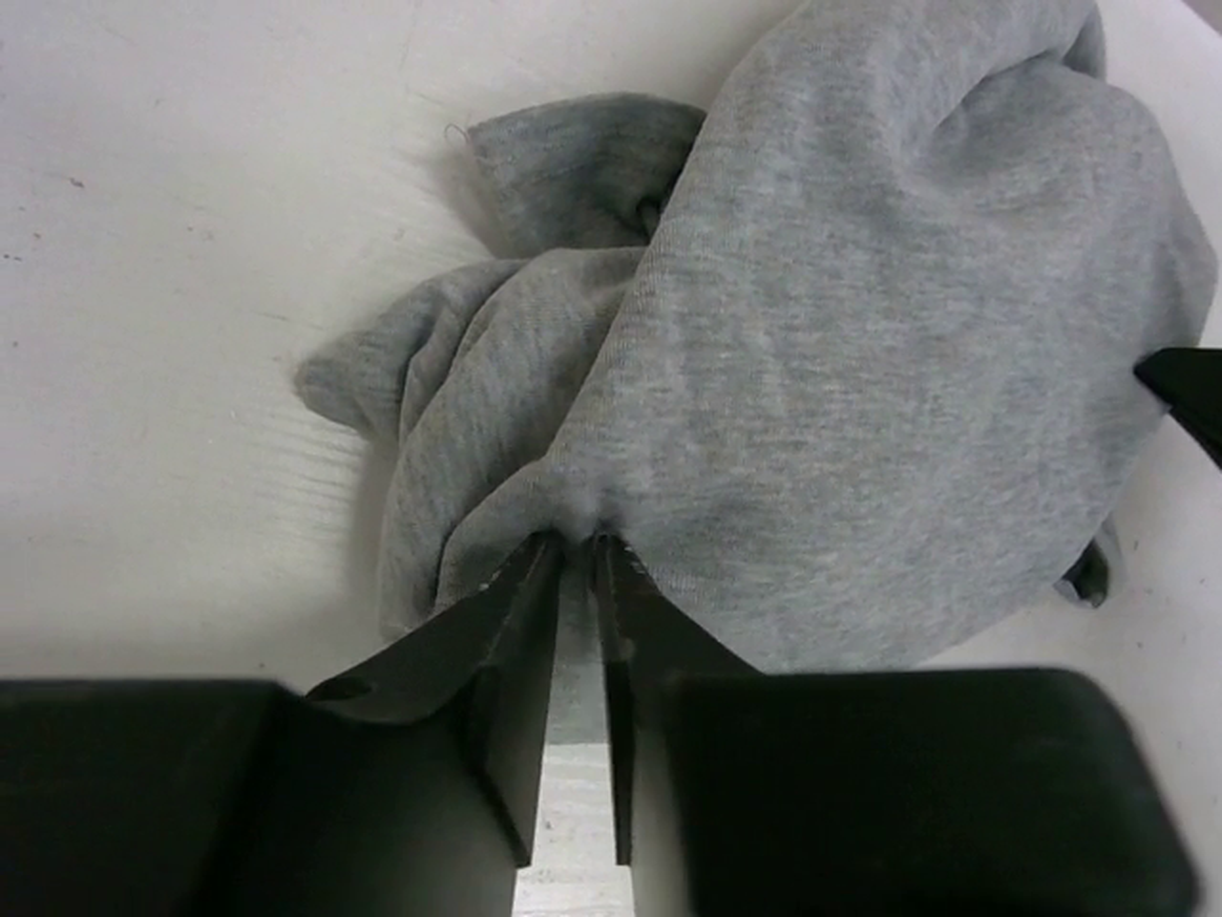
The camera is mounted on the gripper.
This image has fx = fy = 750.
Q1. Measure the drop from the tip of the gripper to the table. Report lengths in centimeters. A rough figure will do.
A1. 3 centimeters

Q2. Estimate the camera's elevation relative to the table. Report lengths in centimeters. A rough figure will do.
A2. 17 centimeters

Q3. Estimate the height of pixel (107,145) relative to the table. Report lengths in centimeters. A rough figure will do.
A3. 0 centimeters

